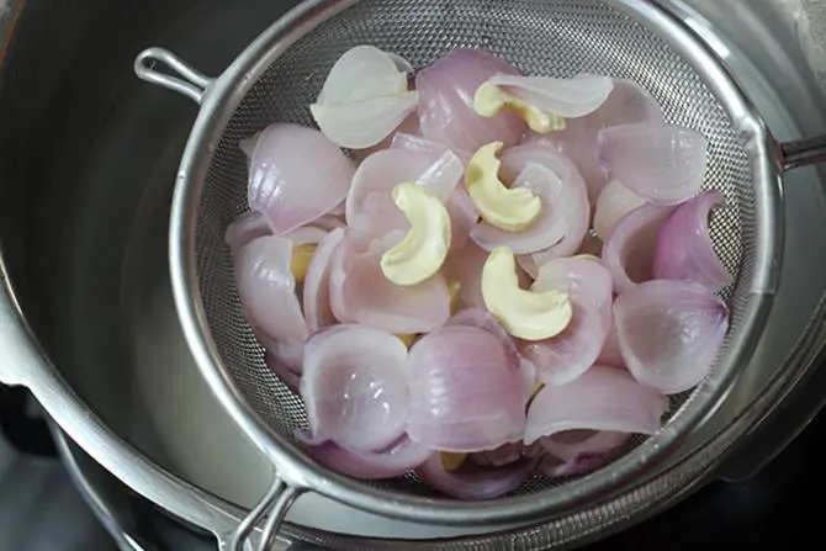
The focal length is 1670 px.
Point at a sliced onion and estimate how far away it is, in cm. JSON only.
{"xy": [596, 406], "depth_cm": 43.8}
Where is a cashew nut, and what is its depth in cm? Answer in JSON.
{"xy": [418, 237], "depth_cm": 45.1}
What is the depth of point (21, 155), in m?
0.494
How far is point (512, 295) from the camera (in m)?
0.447
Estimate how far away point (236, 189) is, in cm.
49.6
